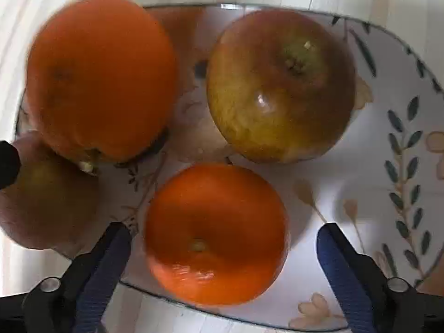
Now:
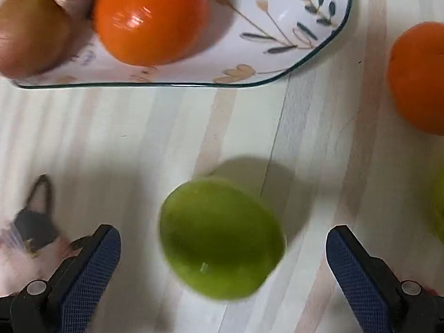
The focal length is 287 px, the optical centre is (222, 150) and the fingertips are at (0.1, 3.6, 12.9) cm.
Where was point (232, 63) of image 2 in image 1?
[307, 291]
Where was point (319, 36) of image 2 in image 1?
[402, 279]
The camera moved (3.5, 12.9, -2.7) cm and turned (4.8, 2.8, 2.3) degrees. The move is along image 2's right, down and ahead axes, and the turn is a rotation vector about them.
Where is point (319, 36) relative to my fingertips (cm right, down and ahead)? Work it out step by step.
Match in image 1: (402, 279)
Lens distortion: too large to triangulate
Estimated depth ≈ 13.5 cm
Right of the camera ≈ 5.0 cm
Down from the camera ≈ -5.9 cm
Offset = (right, down, depth) - fingertips = (5.0, -5.9, 13.5) - (0.1, 3.6, 12.9) = (4.9, -9.5, 0.6) cm
Would the fingertips close on that exact spot? no
